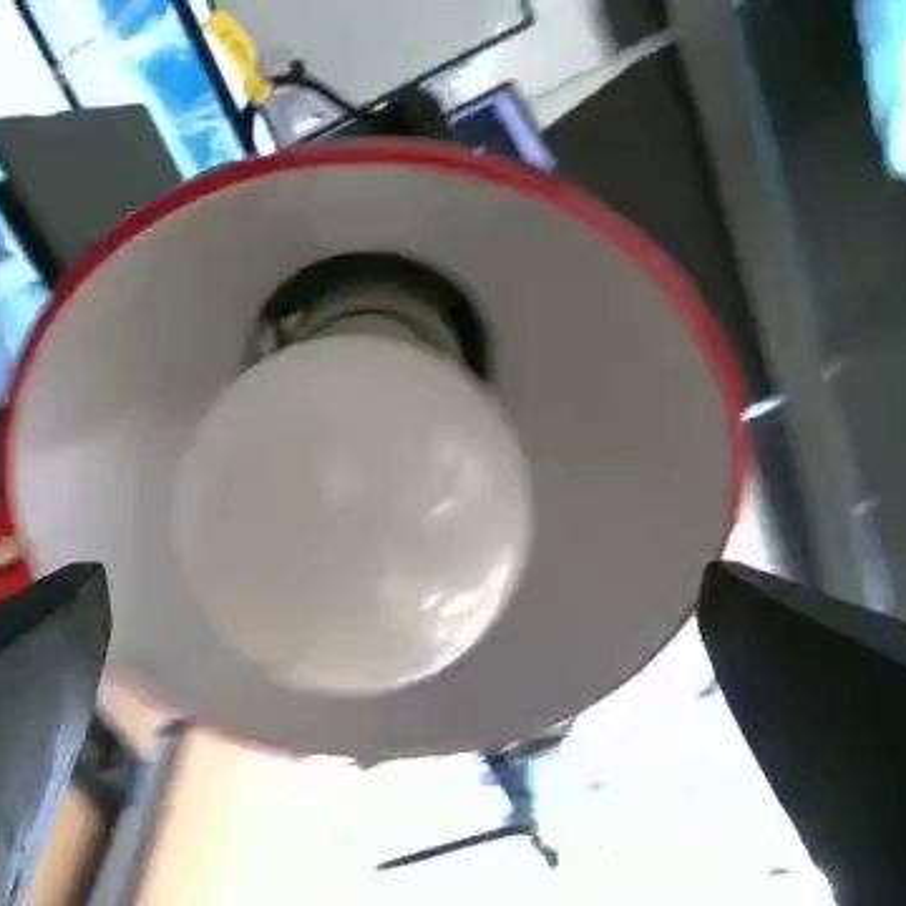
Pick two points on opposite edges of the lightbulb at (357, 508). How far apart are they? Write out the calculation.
Real size ≈ 5.4 cm
Opposite edges: (227, 639), (480, 386)
Size in pixels = √((480 - 227)² + (639 - 386)²) = 358 px
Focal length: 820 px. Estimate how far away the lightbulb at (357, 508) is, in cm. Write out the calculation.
Depth = focal length · real size / size in pixels = 820 · 5.4 / 358 = 12.4 cm
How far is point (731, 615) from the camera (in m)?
0.10
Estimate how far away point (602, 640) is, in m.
0.15
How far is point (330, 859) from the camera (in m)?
1.27
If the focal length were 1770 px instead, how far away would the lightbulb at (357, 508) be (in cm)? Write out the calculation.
Depth = focal length · real size / size in pixels = 1770 · 5.4 / 358 = 26.7 cm
